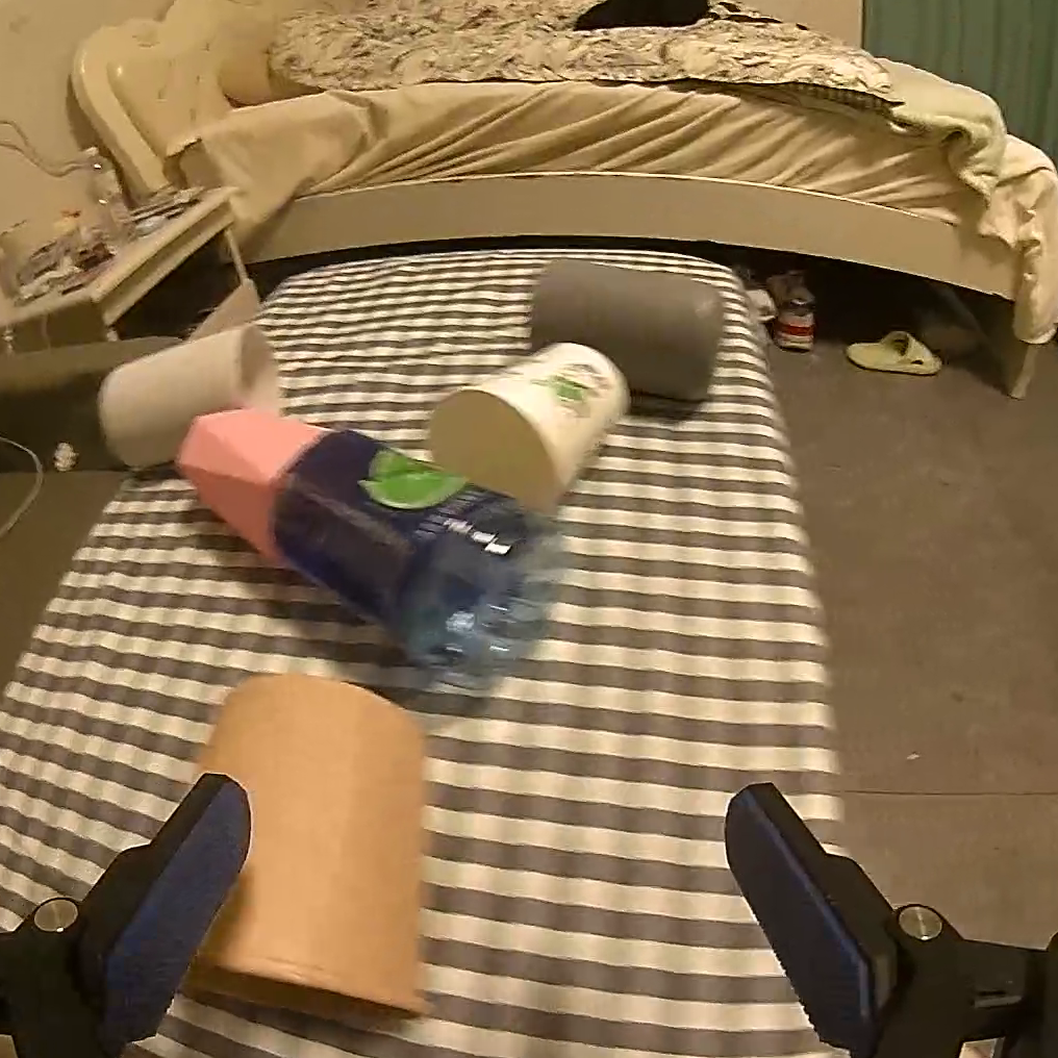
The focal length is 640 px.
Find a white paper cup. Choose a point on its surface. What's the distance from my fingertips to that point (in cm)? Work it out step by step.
Where the fingertips would meet: pixel (495, 783), depth ≈ 12.9 cm
White paper cup: pixel (528, 423), depth ≈ 24.3 cm
Forward = object depth − fingertip depth = 24.3 − 12.9 = 11.4 cm
Right of the fingertips ≈ 1.4 cm
Down from the fingertips ≈ -10.8 cm
Straight-line distance = √(forward² + right² + down²) = √(11.4² + 1.4² + (-10.8)²) = 15.8 cm
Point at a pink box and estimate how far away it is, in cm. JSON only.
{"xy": [242, 464], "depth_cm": 26.2}
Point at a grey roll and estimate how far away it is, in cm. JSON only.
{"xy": [627, 324], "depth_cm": 30.1}
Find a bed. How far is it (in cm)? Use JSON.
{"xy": [596, 136], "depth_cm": 94.3}
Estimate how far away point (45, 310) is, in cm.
78.3
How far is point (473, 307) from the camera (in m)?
0.429
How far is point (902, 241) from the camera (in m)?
0.908
